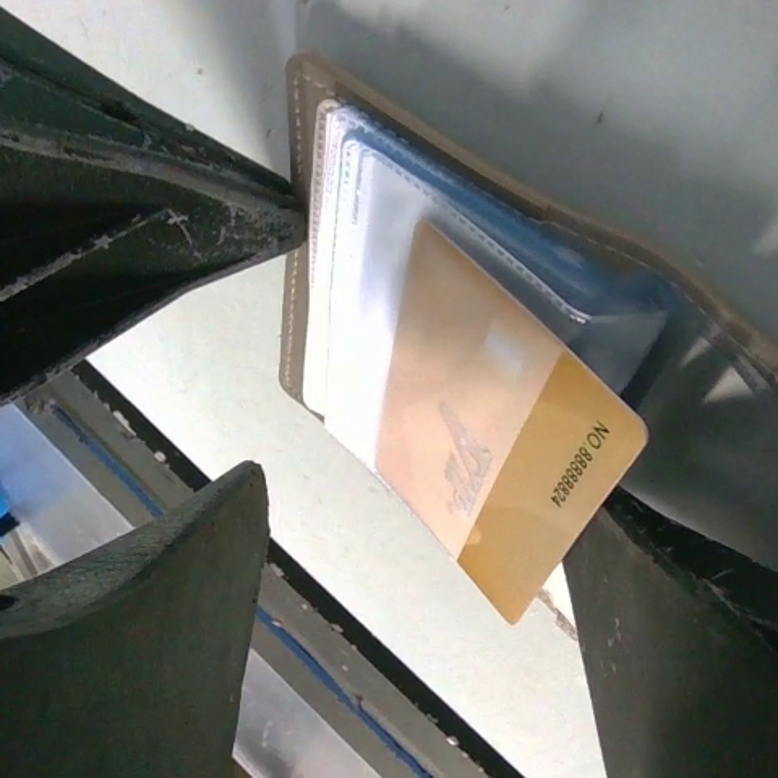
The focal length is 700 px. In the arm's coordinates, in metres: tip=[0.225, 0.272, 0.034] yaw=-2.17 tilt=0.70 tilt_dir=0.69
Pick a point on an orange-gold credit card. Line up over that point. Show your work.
Orange-gold credit card: pixel (511, 441)
Spot straight below the gripper: (426, 458)
Gap right in the picture ≈ 0.021 m
Gap up in the picture ≈ 0.020 m
Picture right, in the arm's axes = (cos(yaw), sin(yaw)) = (cos(-2.17), sin(-2.17)) = (-0.564, -0.826)
Picture up, in the arm's axes = (-sin(yaw), cos(yaw)) = (0.826, -0.564)
Move = gap right × picture right + gap up × picture up = 0.021 × (-0.564, -0.826) + 0.020 × (0.826, -0.564) = (0.005, -0.029) m
New position = tip + move = (0.225, 0.272) + (0.005, -0.029) = (0.230, 0.243) m
Distance to move = √(0.005² + (-0.029)²) = 0.029 m
Lined up to begin with (within 0.02 m)? 0.029 ≥ 0.02, so no
